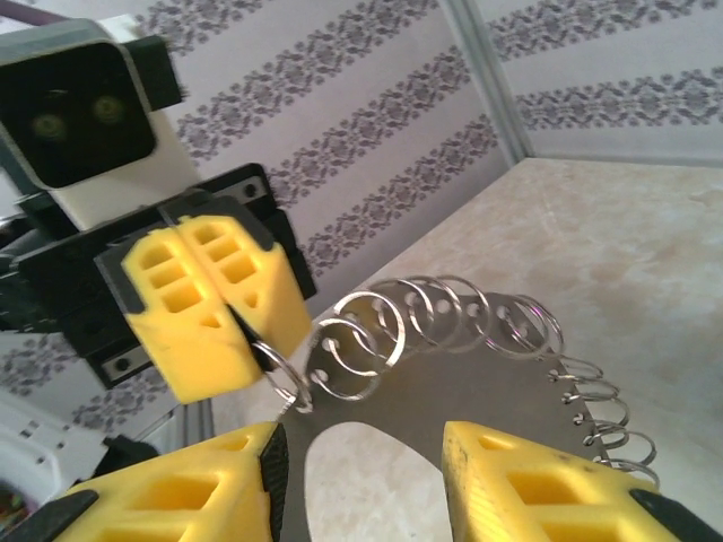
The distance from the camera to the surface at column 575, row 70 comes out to 65.6 cm.
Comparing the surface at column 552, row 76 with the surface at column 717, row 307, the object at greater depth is the surface at column 552, row 76.
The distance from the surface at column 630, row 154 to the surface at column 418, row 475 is 56.9 cm.
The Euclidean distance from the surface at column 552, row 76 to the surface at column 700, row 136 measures 23.6 cm.
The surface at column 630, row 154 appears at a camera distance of 66.1 cm.
